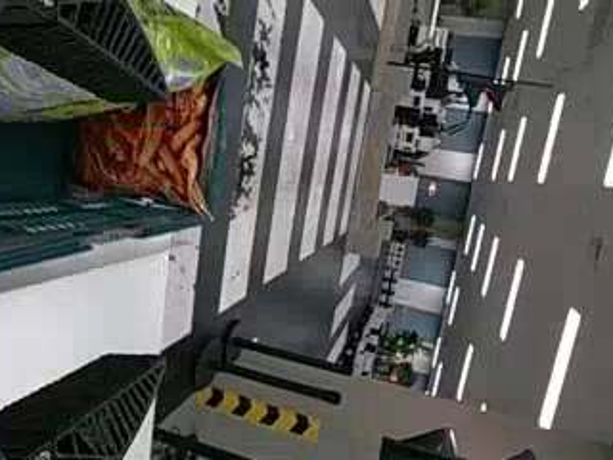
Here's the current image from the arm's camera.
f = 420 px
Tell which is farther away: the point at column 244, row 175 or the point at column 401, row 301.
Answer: the point at column 401, row 301
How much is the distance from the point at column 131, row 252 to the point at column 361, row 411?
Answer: roughly 8.2 ft
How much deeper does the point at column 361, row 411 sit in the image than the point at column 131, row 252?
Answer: roughly 7.0 ft
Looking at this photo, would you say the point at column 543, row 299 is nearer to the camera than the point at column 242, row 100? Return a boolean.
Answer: false
